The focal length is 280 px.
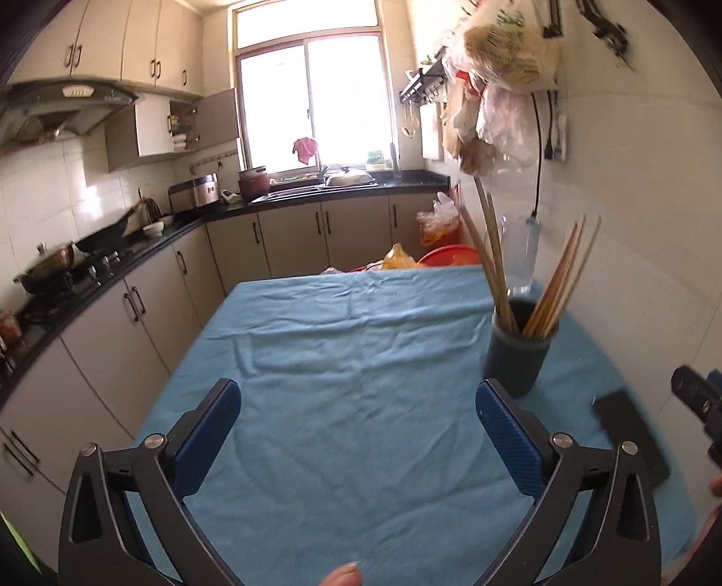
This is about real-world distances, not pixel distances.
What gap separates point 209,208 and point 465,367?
173.2 cm

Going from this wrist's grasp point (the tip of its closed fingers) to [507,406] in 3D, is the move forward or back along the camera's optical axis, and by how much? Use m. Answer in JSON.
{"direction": "back", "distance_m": 0.048}

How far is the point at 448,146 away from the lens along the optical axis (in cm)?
101.1

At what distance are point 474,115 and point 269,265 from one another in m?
1.33

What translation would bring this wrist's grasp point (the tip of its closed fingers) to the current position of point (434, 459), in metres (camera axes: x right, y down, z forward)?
(0.076, 0.125, 0.109)

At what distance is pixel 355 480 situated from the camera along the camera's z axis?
8.93 inches

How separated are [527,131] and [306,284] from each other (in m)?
0.70

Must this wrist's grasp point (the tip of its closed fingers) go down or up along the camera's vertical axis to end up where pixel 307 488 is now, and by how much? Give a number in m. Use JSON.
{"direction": "down", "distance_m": 0.146}

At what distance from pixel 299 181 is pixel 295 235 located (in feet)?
1.92

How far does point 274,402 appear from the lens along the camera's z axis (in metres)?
0.32

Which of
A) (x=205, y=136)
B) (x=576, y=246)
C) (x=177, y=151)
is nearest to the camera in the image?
(x=576, y=246)

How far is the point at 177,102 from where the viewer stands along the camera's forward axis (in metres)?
1.30

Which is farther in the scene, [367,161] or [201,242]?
[367,161]

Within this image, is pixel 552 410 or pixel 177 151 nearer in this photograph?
pixel 552 410

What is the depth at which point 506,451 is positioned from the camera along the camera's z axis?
7.7 cm

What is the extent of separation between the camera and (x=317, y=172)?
1858 mm

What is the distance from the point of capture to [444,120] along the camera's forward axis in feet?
3.54

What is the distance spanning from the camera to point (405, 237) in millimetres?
1509

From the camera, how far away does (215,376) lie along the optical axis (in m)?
0.36

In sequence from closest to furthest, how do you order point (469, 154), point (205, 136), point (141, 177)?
point (469, 154) → point (141, 177) → point (205, 136)

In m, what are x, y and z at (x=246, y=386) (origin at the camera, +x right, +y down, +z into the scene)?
(-0.154, 0.117, 0.345)

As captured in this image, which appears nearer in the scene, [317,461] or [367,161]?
[317,461]

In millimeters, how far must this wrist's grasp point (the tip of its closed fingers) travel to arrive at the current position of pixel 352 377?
232

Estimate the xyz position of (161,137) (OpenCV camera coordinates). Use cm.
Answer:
(-123.1, -101.8, 117.2)

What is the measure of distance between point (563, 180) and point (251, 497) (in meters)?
0.82

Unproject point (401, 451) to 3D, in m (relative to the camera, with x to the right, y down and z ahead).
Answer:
(0.043, 0.155, 0.252)

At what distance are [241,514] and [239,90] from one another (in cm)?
239.0
